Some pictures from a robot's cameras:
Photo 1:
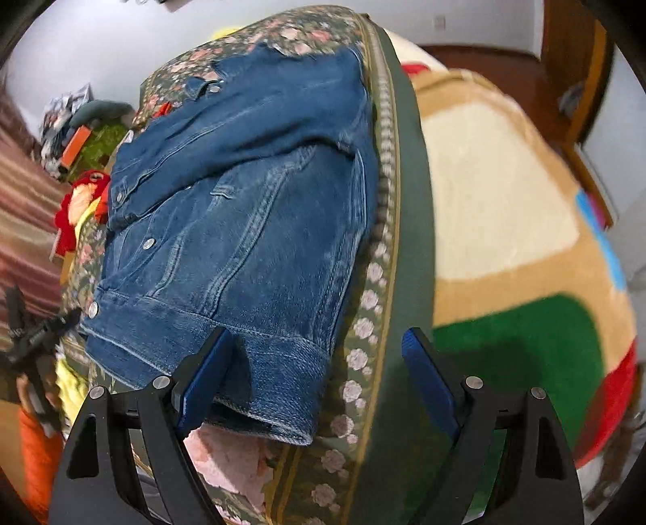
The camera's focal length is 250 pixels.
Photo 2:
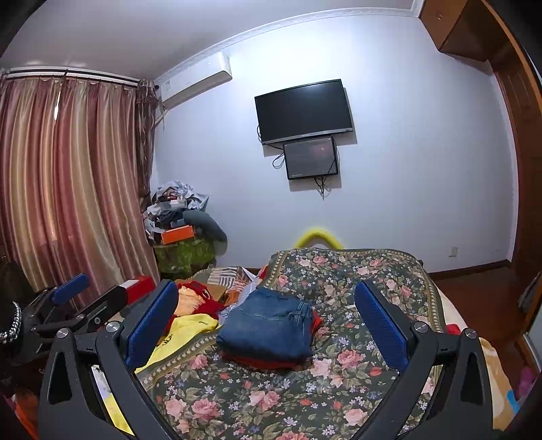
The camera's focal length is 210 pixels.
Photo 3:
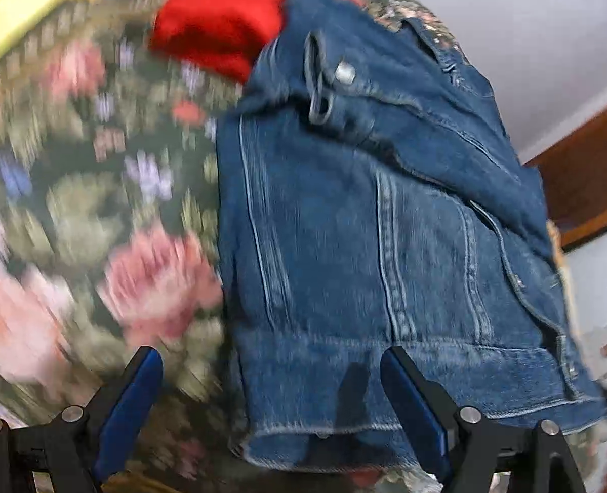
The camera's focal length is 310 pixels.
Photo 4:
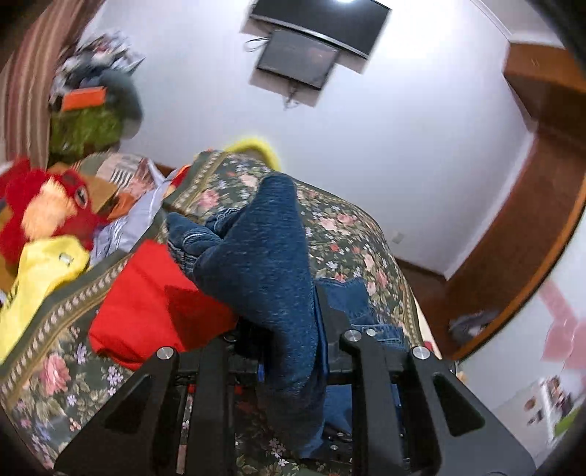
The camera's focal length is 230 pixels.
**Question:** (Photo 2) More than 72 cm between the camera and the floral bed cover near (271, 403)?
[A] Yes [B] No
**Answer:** [B] No

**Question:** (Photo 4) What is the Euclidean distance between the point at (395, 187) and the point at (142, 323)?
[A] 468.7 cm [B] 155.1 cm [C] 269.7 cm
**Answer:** [B] 155.1 cm

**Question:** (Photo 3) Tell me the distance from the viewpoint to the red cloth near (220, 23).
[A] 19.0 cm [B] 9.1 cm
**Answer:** [A] 19.0 cm

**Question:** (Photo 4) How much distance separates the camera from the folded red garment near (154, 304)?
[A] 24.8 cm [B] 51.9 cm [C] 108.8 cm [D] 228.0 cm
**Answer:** [A] 24.8 cm

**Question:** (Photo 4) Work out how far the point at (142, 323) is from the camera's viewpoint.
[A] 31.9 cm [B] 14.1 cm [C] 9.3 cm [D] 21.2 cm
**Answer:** [D] 21.2 cm

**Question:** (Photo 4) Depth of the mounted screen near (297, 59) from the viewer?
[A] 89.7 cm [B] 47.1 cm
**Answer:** [A] 89.7 cm

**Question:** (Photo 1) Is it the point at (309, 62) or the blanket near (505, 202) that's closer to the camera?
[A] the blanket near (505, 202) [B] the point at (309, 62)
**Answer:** [A] the blanket near (505, 202)

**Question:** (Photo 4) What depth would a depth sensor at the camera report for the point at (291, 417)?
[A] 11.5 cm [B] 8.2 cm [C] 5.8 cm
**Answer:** [B] 8.2 cm

